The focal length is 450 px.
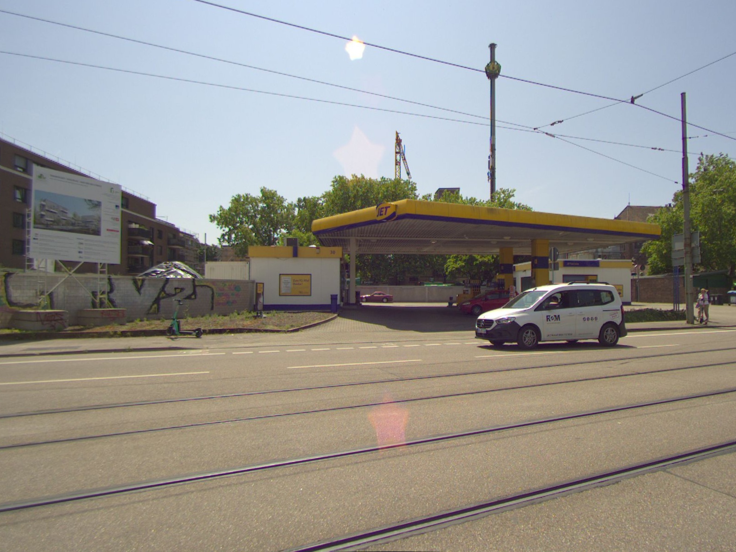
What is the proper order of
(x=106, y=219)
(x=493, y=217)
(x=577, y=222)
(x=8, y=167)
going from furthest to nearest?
(x=8, y=167) → (x=577, y=222) → (x=493, y=217) → (x=106, y=219)

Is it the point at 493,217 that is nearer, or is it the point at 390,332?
the point at 390,332

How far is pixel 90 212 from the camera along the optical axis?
57.4ft

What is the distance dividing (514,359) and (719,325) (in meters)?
16.5

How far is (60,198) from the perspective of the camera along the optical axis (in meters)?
16.6

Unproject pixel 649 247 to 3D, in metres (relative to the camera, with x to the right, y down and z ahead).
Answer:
(35.10, -3.44, 54.60)

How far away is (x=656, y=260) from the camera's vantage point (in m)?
55.4

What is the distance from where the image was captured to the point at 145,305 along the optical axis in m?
20.3

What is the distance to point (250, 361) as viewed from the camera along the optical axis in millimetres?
10042

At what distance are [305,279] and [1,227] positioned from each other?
44.1m

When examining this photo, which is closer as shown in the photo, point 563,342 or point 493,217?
point 563,342

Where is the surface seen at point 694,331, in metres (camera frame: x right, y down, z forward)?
(12.63, 2.06, 16.85)

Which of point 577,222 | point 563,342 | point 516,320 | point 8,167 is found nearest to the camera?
point 516,320

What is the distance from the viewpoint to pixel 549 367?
8793 millimetres

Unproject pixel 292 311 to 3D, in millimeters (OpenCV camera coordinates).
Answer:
(-3816, 1712, 23244)

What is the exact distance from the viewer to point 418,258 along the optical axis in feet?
220

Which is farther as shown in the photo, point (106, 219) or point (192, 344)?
point (106, 219)

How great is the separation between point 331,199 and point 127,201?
1364 inches

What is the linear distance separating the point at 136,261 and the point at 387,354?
264ft

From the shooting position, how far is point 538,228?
86.1ft

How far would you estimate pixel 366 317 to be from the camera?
889 inches

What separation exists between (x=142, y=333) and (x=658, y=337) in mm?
17175

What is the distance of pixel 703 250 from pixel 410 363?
192ft
